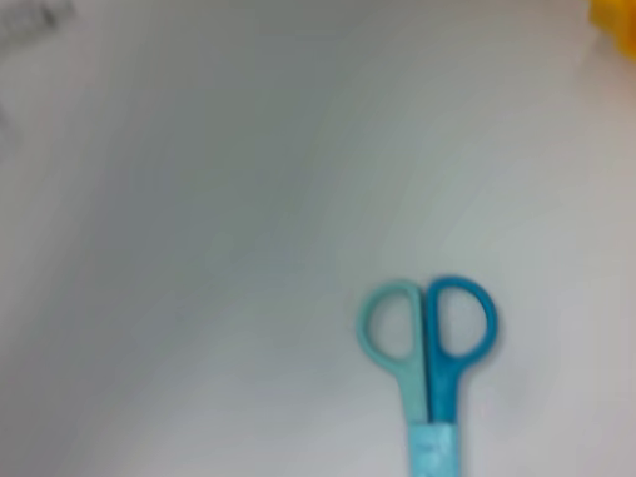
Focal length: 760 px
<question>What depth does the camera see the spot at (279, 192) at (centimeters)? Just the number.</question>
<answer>30.3</answer>
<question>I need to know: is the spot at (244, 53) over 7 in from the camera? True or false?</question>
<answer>true</answer>
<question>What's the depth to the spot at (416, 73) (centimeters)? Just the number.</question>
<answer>29.8</answer>
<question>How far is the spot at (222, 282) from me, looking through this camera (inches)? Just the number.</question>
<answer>11.9</answer>
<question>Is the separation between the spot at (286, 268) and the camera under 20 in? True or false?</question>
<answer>true</answer>
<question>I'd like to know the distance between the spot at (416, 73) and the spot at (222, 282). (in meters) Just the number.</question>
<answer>0.113</answer>
